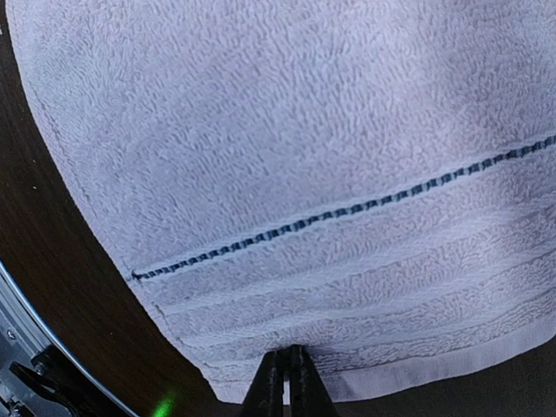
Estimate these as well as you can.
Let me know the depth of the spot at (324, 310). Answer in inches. 3.2 inches
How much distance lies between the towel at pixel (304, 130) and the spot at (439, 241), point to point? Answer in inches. 1.7 inches
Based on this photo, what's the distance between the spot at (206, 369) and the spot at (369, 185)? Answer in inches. 3.6 inches
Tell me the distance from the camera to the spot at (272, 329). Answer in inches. 3.5 inches
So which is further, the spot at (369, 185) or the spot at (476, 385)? the spot at (476, 385)
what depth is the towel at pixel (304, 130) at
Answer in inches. 2.5 inches
